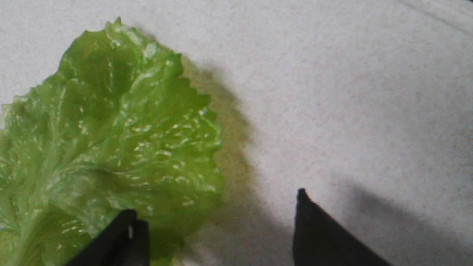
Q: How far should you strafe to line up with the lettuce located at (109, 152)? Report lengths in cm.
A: 4.1 cm to the left
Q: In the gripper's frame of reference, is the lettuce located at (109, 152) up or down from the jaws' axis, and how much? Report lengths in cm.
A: 1.0 cm up
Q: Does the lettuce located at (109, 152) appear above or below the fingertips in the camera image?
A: above
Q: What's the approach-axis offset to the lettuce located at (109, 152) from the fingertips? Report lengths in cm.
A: 3.6 cm
